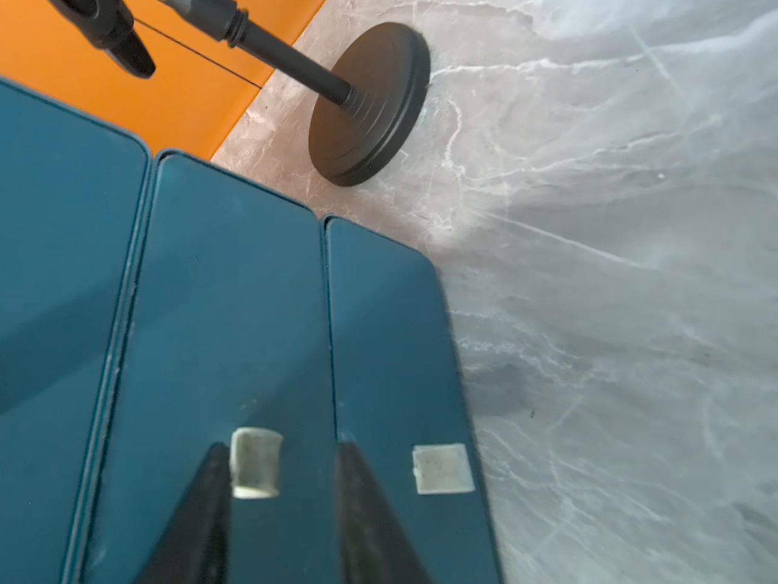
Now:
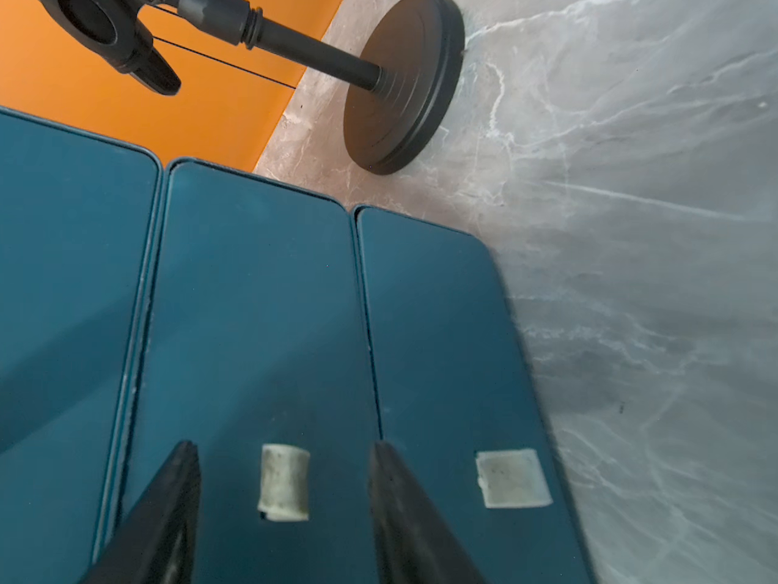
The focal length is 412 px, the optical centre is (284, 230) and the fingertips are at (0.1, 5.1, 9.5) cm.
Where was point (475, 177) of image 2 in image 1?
[427, 201]
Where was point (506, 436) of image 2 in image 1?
[439, 433]
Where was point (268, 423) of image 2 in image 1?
[239, 409]
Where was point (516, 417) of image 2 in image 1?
[448, 417]
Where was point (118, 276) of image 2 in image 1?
[104, 258]
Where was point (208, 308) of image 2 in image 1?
[193, 298]
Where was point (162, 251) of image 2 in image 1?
[148, 238]
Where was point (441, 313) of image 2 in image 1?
[393, 321]
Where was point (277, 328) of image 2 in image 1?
[253, 322]
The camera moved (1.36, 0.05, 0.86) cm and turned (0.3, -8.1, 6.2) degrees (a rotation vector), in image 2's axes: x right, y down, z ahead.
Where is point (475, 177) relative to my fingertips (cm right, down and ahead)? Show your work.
In image 1: (427, 201)
Lens distortion: small
Without the rotation = (427, 201) rotated by (-0.3, 8.1, -6.2) degrees = (492, 182)
Parallax in x = 492 - 475 = 17 px
Pixels from centre = 492 - 284 = 208 px
Depth = (focal length * move right - pixels from centre * move ahead) / parallax = (412 * 1.36 - 208 * 0.86) / 17 = (560.32 - 178.88) / 17 = 381.44 / 17 = 22.4 cm
Right of the camera: about 10.4 cm
Down from the camera: about -2.7 cm
From the fingertips = (right, down, depth) - fingertips = (10.4, -2.7, 22.4) - (0.1, 5.1, 9.5) = (10.3, -7.8, 12.9) cm
Between the fingers? no
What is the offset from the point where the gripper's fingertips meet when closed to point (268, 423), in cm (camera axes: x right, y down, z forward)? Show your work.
In image 1: (239, 409)
Lens distortion: small
Without the rotation = (239, 409) rotated by (-0.3, 8.1, -6.2) degrees = (317, 412)
Parallax in x = 317 - 268 = 49 px
Pixels from centre = 317 - 284 = 33 px
Depth = (focal length * move right - pixels from centre * move ahead) / parallax = (412 * 1.36 - 33 * 0.86) / 49 = (560.32 - 28.38) / 49 = 531.94 / 49 = 10.9 cm
Right of the camera: about -0.4 cm
Down from the camera: about 4.7 cm
From the fingertips = (right, down, depth) - fingertips = (-0.4, 4.7, 10.9) - (0.1, 5.1, 9.5) = (-0.5, -0.4, 1.4) cm
Between the fingers? maybe
